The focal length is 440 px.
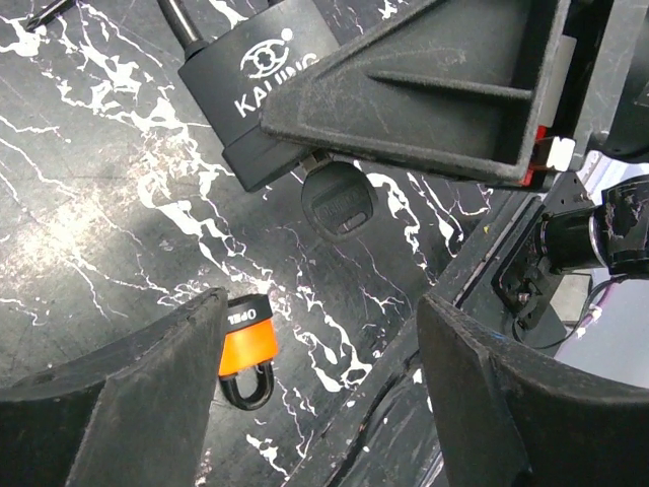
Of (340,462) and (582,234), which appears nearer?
(340,462)

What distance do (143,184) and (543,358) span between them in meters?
0.257

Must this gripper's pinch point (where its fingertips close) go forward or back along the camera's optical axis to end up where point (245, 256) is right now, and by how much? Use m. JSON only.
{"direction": "forward", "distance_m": 0.157}

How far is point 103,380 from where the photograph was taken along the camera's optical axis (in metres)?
0.073

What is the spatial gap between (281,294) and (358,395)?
0.101 meters

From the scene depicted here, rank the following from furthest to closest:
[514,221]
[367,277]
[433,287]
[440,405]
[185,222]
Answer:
[514,221] → [433,287] → [367,277] → [185,222] → [440,405]

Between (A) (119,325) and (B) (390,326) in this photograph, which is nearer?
(A) (119,325)

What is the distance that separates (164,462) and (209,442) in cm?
20.5

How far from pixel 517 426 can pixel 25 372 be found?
0.844 feet

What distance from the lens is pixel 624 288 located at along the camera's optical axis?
1.766ft

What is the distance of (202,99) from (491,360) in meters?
0.117

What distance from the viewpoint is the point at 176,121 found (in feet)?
0.972

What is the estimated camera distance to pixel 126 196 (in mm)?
273

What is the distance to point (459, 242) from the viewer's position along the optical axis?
1.356 feet

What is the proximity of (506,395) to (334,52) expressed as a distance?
10.7 centimetres

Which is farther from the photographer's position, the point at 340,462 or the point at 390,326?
the point at 390,326

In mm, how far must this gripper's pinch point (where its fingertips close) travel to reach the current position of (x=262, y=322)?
143

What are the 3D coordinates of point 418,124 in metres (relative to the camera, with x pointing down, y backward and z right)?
(-0.037, -0.136, 0.029)

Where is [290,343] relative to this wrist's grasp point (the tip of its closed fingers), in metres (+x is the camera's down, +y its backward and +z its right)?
(0.052, -0.165, -0.023)

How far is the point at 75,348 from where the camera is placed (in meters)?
0.248

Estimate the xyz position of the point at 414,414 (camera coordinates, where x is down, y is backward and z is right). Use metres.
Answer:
(0.142, -0.362, 0.075)

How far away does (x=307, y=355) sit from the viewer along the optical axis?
1.048 feet

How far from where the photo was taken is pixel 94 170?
0.266 m

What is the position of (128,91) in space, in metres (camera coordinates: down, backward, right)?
(-0.098, -0.283, -0.127)

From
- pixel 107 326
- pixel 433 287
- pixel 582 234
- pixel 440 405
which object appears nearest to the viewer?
pixel 440 405

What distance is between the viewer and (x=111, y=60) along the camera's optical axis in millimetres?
280

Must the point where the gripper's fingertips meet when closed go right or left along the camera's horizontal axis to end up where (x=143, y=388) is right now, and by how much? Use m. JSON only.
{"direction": "left", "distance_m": 0.032}
